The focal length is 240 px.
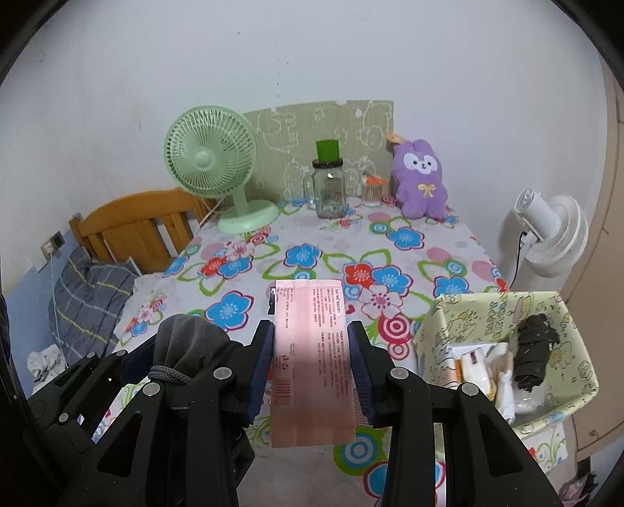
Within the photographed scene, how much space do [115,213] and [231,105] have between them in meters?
0.68

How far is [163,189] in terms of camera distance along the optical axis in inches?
27.88

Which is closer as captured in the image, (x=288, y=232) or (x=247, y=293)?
(x=247, y=293)

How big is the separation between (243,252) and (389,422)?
48.4cm

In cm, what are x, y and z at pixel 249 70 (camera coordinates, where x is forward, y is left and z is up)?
(47.2, 16.5, 53.5)

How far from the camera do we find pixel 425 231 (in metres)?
0.49

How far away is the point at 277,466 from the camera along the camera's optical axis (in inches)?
7.34

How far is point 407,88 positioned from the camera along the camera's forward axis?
0.47m

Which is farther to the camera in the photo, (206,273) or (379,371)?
(206,273)

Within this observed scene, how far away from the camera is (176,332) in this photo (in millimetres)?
118

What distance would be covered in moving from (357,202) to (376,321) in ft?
1.35

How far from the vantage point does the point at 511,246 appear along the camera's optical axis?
2.292 feet

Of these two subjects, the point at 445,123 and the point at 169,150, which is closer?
the point at 169,150

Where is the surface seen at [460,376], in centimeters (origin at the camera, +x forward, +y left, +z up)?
(17.7, -14.3, -10.3)

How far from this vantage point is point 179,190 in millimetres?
676

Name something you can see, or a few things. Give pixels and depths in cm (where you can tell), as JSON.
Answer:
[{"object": "flower-printed tablecloth", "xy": [296, 234], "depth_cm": 54.3}, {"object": "pale green patterned fabric bin", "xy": [577, 339]}]

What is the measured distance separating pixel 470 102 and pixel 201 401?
0.81 meters

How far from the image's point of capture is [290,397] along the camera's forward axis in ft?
0.33
